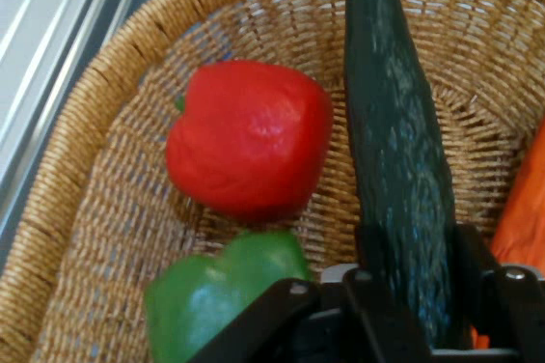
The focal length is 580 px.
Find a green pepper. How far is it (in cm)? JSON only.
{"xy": [223, 296], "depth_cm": 20.9}
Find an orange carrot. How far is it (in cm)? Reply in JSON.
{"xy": [540, 201], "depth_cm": 24.8}
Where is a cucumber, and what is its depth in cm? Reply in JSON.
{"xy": [395, 139], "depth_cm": 17.6}
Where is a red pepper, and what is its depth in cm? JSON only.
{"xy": [249, 139], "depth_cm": 23.2}
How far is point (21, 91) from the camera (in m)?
0.396
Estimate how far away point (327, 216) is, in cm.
28.7
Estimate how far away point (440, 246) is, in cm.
16.7
